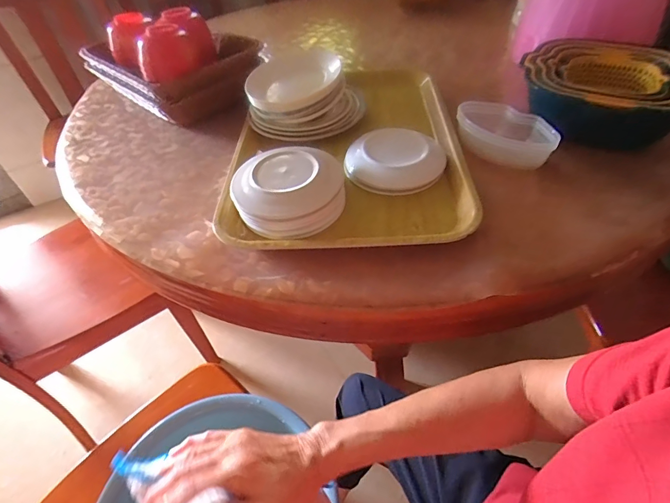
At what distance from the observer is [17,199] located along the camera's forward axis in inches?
74.37

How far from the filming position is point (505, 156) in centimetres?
58.6

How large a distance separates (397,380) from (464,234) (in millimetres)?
817

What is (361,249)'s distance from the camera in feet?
1.56

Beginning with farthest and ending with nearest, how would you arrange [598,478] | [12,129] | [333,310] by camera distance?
[12,129], [333,310], [598,478]

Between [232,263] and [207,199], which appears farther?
[207,199]

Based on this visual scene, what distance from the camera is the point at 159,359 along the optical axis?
1263 mm

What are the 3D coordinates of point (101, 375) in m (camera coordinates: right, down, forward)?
(-0.773, 0.410, 1.299)

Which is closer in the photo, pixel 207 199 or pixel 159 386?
pixel 207 199

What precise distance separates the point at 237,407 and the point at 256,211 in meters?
0.31

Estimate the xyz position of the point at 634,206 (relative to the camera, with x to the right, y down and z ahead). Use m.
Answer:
(0.428, -0.065, 0.560)

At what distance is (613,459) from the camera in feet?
0.88

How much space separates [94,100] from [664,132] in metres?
1.06

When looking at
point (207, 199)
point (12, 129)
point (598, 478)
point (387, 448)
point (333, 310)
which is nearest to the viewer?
point (598, 478)

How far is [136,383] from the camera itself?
4.014ft

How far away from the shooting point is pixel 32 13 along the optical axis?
4.791 feet

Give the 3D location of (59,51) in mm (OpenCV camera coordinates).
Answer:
(-1106, -803, 1576)

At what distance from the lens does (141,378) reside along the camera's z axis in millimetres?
1234

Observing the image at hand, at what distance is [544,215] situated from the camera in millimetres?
558

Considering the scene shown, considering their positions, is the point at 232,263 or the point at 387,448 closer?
the point at 387,448

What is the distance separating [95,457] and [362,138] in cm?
69.6

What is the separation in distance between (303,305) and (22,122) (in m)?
1.93

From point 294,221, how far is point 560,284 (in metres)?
0.33
